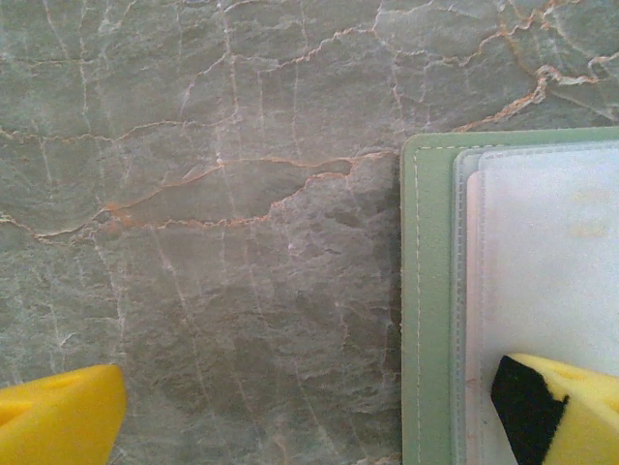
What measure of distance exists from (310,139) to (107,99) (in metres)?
0.062

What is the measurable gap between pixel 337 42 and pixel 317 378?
9.3 centimetres

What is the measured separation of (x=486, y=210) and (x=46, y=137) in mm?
127

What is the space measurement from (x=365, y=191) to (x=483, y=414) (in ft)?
0.216

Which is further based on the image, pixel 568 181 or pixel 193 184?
pixel 193 184

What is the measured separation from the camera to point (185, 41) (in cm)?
10.9

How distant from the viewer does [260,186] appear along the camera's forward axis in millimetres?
107

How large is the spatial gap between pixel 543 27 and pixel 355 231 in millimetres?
71

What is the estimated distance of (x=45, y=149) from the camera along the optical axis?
115 millimetres

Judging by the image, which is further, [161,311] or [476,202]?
[161,311]

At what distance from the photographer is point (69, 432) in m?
0.074

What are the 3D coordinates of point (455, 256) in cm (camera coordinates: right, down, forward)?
(3.7, 0.6, 9.2)

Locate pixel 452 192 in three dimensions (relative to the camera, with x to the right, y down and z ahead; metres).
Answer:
(0.036, -0.010, 0.093)

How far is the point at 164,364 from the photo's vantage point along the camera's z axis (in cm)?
11.1

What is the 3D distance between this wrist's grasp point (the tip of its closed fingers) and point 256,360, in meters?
0.021

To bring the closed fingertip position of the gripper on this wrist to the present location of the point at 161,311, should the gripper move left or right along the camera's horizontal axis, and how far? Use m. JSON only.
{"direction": "left", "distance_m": 0.043}

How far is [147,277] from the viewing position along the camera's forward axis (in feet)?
0.367

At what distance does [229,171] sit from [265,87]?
2.6 centimetres

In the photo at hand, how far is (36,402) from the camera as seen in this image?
0.234 feet

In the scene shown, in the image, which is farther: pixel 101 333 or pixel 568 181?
pixel 101 333

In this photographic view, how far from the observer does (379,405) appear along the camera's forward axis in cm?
10.4

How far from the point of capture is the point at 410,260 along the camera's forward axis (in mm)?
96

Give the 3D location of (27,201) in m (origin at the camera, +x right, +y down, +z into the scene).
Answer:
(-0.086, -0.010, 0.116)

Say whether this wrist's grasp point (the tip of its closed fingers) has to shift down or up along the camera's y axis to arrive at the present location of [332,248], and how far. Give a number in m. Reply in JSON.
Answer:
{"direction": "up", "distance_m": 0.031}

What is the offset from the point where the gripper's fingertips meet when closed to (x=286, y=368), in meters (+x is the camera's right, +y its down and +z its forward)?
(-0.006, 0.003, 0.013)
